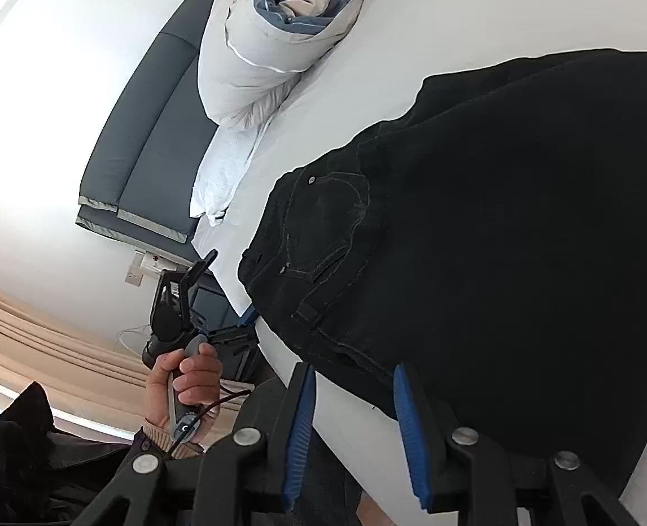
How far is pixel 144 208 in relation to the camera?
149.0 cm

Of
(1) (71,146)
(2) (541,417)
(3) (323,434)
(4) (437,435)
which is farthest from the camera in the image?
(1) (71,146)

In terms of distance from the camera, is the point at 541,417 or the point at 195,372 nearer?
the point at 541,417

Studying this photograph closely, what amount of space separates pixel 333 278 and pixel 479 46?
256mm

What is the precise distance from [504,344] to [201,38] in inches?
77.18

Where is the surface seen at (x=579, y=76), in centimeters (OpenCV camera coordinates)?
(12.5, -9.7, 11.9)

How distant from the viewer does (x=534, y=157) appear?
149 mm

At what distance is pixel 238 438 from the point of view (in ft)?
0.251

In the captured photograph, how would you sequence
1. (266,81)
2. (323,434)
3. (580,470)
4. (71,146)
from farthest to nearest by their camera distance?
(71,146) > (266,81) > (323,434) > (580,470)

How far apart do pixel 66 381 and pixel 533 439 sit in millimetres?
1460

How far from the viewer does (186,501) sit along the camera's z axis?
0.064 meters

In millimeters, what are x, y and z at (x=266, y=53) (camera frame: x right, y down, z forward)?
(-149, -513, 733)

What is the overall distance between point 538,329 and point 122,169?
176.6 cm

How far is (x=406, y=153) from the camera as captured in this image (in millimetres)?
249

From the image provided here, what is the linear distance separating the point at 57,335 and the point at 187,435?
4.601ft

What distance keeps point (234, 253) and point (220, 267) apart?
8.8 centimetres

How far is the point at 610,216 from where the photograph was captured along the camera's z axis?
10.9cm

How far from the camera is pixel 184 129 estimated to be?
1.516m

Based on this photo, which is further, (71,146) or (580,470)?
(71,146)

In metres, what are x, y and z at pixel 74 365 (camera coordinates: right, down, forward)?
(-1.045, 0.403, 1.120)

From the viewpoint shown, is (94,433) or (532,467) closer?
(532,467)

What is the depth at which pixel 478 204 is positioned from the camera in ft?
0.602

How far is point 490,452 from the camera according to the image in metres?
0.066
